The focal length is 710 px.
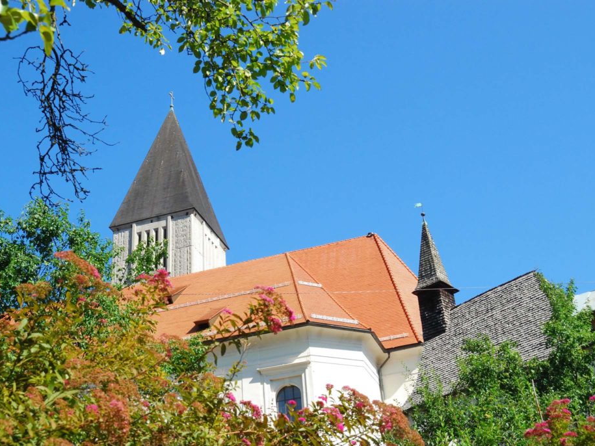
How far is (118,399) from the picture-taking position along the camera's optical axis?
13.0ft

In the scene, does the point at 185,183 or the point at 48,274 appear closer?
the point at 48,274

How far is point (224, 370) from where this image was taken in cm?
1981

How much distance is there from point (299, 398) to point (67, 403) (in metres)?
17.0

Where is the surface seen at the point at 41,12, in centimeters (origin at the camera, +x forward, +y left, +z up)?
(355, 128, 106)

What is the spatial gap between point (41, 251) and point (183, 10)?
13371 millimetres

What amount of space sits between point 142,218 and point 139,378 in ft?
182

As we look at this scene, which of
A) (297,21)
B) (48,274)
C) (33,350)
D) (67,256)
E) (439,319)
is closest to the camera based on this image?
(33,350)

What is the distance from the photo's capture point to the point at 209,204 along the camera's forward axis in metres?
63.9

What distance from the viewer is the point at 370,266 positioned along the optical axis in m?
27.1

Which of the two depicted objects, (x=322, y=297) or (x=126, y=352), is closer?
(x=126, y=352)

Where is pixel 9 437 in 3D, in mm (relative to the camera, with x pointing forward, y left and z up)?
(3612, 1469, -1092)

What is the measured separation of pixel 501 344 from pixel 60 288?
1508cm

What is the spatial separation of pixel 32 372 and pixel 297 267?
21.5 m

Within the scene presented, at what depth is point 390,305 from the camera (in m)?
24.7

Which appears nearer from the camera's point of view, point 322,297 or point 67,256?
point 67,256

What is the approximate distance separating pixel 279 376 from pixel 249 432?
15.6 meters

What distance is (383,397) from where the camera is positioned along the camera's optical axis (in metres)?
22.2

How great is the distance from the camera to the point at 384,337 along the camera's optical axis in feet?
75.9

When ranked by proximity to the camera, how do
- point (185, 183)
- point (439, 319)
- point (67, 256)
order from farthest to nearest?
point (185, 183), point (439, 319), point (67, 256)

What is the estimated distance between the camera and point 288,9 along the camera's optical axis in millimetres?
8679

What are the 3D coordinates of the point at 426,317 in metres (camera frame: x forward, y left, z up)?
(23.47, -4.26, -3.11)

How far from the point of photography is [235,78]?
8609mm
